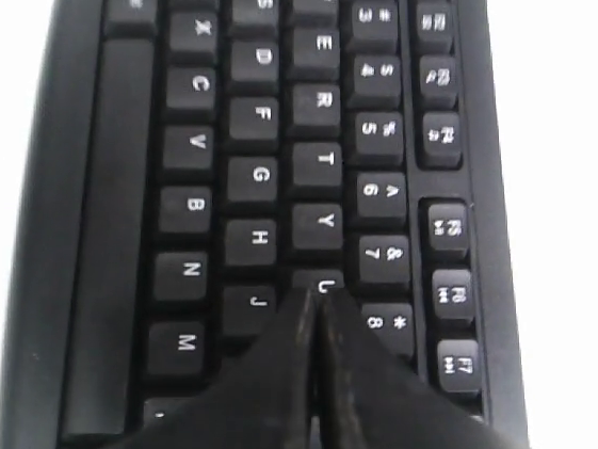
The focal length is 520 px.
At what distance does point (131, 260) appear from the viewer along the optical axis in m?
0.147

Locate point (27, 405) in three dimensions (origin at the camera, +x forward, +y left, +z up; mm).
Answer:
(140, 70, -47)

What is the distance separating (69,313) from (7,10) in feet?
0.360

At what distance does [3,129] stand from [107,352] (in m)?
0.084

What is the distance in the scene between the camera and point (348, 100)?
159 millimetres

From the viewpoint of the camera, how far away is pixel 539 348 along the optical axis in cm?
16.6

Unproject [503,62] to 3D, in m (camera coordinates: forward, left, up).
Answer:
(0.186, -0.073, 0.058)

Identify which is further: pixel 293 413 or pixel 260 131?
pixel 260 131

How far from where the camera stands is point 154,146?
15.6 centimetres

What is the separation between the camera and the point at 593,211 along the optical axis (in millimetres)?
178

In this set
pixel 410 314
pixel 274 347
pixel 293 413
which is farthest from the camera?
pixel 410 314

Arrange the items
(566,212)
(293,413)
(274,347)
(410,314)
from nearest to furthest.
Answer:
(293,413)
(274,347)
(410,314)
(566,212)

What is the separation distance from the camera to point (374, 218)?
0.491 ft

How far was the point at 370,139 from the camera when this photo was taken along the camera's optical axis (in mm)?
155

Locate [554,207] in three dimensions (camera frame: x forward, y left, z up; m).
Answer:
(0.176, -0.086, 0.006)

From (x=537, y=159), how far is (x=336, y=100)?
0.075 m

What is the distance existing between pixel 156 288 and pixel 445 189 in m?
0.087

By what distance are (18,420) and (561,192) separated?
0.578 ft

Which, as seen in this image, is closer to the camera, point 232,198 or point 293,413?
point 293,413

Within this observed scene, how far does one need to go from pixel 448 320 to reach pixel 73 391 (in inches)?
3.95

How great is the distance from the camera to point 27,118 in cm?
17.3

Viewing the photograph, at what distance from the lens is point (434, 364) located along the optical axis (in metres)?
0.142

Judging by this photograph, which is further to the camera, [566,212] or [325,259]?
[566,212]
